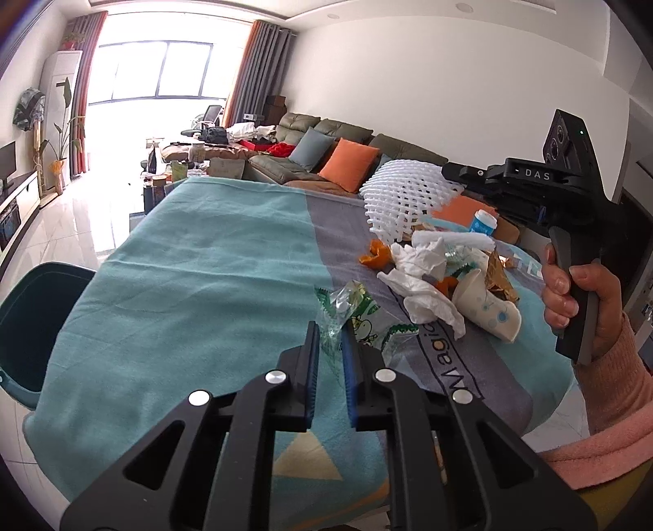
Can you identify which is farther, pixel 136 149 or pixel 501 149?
pixel 136 149

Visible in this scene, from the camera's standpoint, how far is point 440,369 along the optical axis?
0.171 metres

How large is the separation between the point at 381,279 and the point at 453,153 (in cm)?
178.4

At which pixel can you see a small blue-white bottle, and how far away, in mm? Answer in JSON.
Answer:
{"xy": [484, 223], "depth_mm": 474}

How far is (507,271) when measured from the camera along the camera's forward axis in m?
0.410

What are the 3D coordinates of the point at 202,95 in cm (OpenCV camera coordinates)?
(-232.9, -305.1, 338.6)

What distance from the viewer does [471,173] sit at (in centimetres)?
19.2

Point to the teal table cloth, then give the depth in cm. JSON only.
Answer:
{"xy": [184, 286], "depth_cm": 16.7}

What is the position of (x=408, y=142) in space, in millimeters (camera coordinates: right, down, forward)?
(604, -926, 1718)

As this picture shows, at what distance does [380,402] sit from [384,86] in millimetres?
2511

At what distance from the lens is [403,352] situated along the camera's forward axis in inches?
6.98

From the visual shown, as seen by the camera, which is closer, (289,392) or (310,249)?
(289,392)

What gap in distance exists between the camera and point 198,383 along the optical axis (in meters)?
0.111

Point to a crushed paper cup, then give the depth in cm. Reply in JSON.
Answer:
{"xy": [488, 306], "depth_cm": 21.6}

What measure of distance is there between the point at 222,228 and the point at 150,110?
186.88 inches

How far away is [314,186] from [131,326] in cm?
165.2

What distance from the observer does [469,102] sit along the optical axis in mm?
1367

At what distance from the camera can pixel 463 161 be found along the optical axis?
152.5cm

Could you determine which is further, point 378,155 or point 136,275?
point 378,155

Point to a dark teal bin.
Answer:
(29, 323)

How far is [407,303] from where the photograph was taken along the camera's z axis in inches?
8.49
